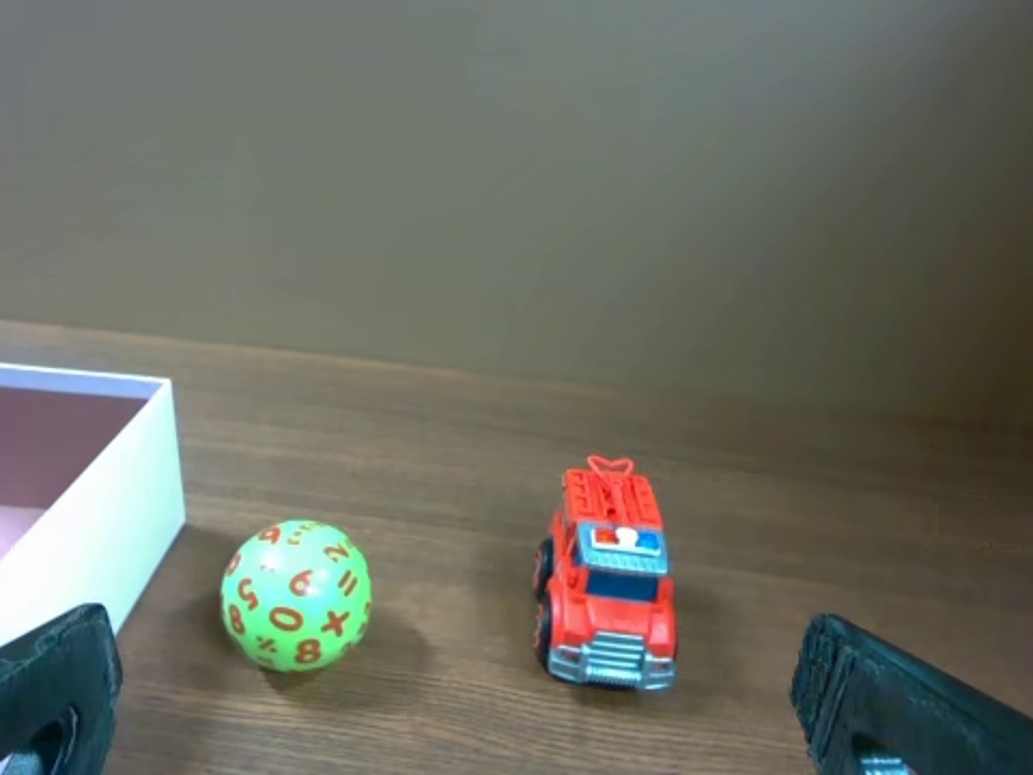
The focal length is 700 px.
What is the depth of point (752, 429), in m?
0.570
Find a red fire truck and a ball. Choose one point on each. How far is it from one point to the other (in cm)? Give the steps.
Red fire truck: at (601, 582), depth ≈ 30.2 cm
Ball: at (295, 580), depth ≈ 28.3 cm
Difference in the image plane ≈ 12.8 cm
Depth difference = 30.2 - 28.3 = 1.9 cm
Straight-line distance = √(difference in the image plane² + depth difference²) = √(12.8² + 1.9²) = 12.9 cm
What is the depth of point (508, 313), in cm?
60.3
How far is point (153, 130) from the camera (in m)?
0.552
